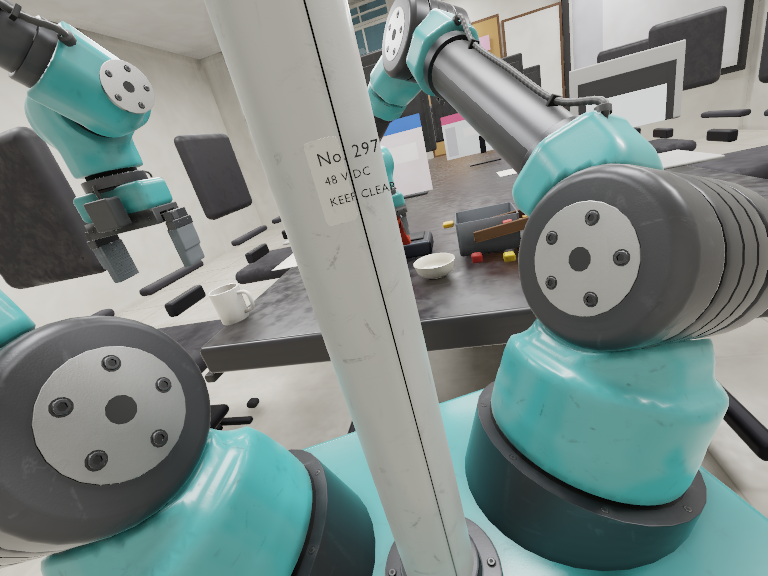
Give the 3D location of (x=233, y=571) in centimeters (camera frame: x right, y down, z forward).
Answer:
(-9.3, 17.4, 21.7)

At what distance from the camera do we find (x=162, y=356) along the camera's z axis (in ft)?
0.79

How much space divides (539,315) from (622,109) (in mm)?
1699

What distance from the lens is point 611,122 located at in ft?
0.90

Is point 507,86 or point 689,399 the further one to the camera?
point 507,86

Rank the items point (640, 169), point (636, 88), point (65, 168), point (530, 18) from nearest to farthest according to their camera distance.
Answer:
point (640, 169)
point (636, 88)
point (65, 168)
point (530, 18)

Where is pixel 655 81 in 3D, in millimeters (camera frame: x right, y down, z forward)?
(1110, -844, 1440)

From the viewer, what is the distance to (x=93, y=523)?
177mm

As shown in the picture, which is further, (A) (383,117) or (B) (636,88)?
(B) (636,88)

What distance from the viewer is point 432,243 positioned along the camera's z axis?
3.773 ft

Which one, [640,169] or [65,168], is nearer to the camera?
[640,169]

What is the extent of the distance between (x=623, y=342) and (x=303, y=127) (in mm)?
222

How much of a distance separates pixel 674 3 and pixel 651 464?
7392 millimetres

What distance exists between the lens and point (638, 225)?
208 mm

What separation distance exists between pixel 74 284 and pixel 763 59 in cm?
588.5

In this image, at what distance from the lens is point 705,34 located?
8.732 feet

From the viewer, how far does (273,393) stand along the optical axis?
2.00 metres

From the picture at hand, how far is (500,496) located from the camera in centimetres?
28.5

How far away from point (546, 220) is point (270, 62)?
22.1 centimetres

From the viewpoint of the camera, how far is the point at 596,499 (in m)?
0.25

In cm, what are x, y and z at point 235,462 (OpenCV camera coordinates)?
(-10.3, 12.1, 24.4)

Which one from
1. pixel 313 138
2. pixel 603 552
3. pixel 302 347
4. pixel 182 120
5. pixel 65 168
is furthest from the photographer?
pixel 182 120

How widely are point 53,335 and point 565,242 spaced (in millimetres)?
324
